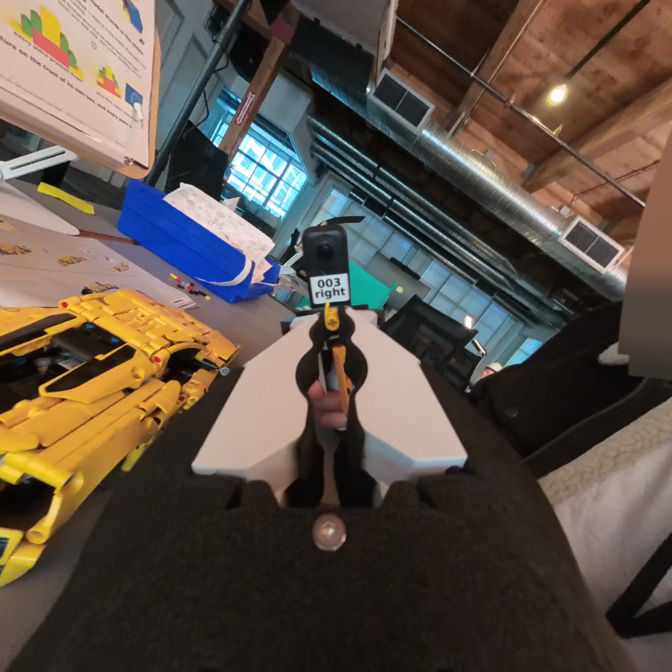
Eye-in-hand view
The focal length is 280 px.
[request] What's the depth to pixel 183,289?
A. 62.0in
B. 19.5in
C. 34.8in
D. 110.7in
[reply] B. 19.5in
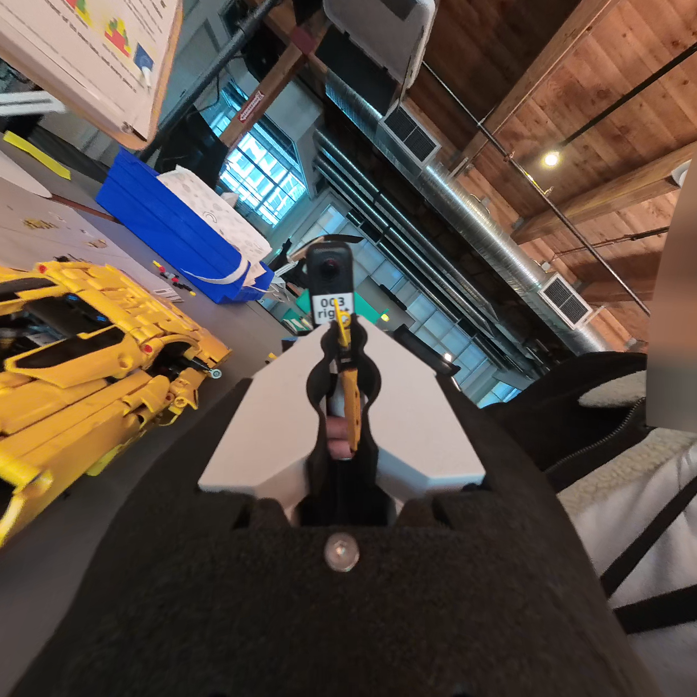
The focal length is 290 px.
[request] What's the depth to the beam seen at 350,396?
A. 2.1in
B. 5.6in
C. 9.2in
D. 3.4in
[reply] B. 5.6in
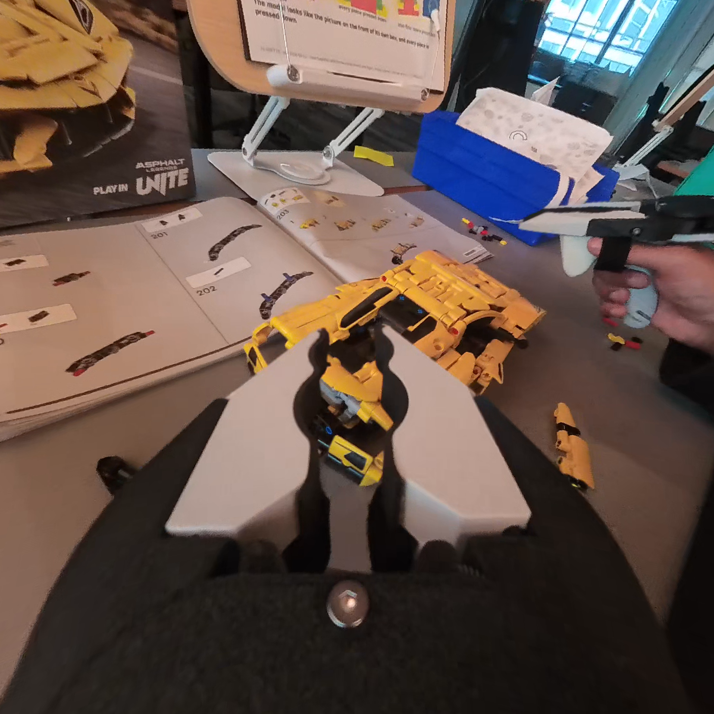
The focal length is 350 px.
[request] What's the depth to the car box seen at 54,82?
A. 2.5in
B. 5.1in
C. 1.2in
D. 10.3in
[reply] D. 10.3in
